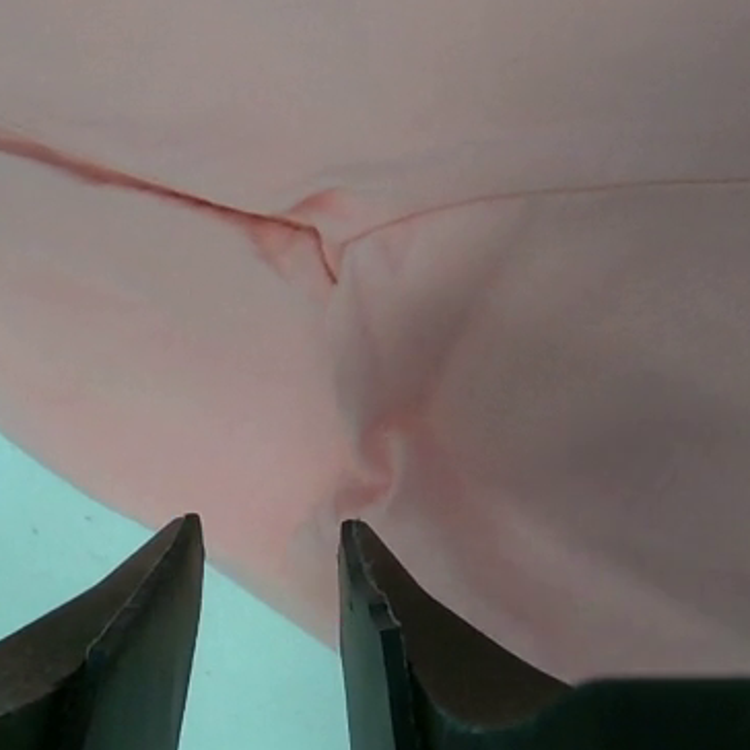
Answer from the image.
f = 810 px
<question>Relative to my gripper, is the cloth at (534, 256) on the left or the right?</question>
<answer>right</answer>
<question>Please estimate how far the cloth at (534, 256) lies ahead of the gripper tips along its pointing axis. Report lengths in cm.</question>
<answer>4.9</answer>
